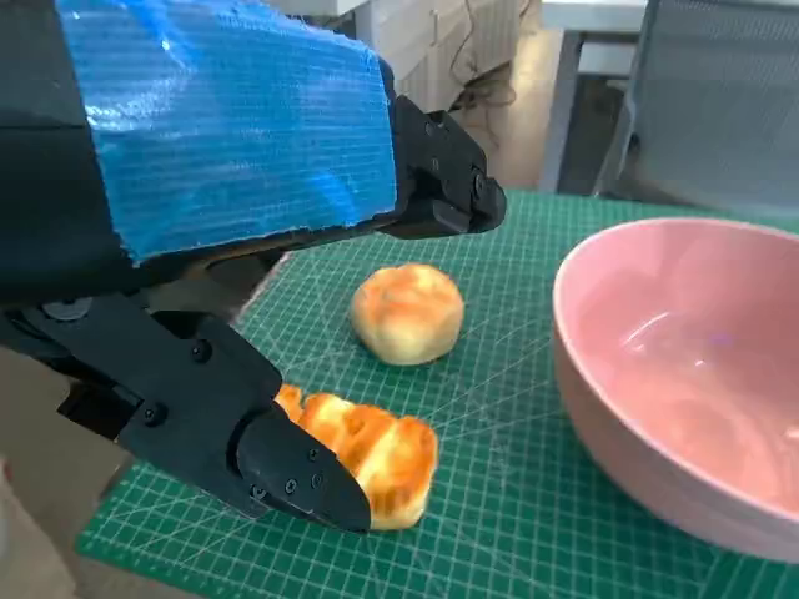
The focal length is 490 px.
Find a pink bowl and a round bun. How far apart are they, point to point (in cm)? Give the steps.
Pink bowl: at (679, 374), depth ≈ 31.6 cm
Round bun: at (407, 311), depth ≈ 31.5 cm
Gap across the image ≈ 18.2 cm
Depth gap = 31.6 − 31.5 = 0.1 cm
Total distance = √(gap across the image² + depth gap²) = √(18.2² + 0.1²) = 18.2 cm
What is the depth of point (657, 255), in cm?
30.8
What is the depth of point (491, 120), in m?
2.435
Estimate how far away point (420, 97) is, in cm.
204.0
